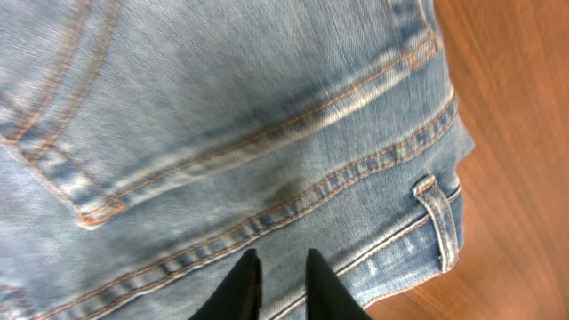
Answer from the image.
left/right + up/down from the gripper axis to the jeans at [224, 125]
Left by 0.029 meters, then up by 0.025 meters.

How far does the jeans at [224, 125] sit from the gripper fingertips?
0.075 meters.

